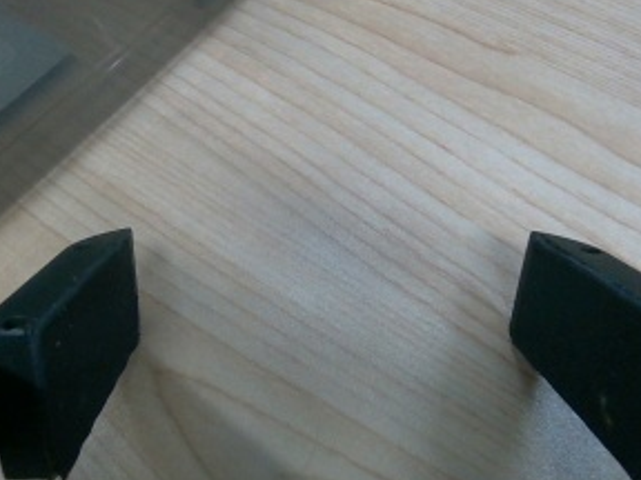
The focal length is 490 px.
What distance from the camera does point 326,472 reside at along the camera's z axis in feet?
0.294

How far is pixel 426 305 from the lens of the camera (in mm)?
106

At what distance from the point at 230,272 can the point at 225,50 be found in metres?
0.071

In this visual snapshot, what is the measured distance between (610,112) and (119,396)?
0.142 metres

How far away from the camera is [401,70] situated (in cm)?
13.9

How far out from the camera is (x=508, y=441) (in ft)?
0.312

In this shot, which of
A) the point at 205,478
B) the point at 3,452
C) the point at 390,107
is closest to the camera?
the point at 3,452

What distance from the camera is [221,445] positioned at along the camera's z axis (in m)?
0.090

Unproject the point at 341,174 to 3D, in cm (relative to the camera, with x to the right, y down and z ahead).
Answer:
(0.5, -1.6, 12.1)

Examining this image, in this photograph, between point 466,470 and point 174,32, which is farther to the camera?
point 174,32

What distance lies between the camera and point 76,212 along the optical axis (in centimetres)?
11.0

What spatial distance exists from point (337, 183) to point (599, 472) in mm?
78

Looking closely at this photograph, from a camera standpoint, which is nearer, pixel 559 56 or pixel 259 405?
pixel 259 405

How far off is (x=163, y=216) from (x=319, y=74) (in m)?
0.060

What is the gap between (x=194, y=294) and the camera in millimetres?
103

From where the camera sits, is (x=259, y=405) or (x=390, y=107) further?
(x=390, y=107)

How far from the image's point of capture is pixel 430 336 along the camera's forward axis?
0.339 ft

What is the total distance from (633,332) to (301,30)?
11.7cm

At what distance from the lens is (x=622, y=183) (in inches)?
4.94

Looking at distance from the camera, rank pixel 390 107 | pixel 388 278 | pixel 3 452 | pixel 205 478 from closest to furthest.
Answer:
pixel 3 452
pixel 205 478
pixel 388 278
pixel 390 107

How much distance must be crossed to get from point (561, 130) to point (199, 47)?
102mm

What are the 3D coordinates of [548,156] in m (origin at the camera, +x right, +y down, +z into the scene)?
(0.057, -0.021, 0.128)

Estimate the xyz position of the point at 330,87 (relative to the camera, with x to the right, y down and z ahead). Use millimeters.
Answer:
(2, -42, 134)
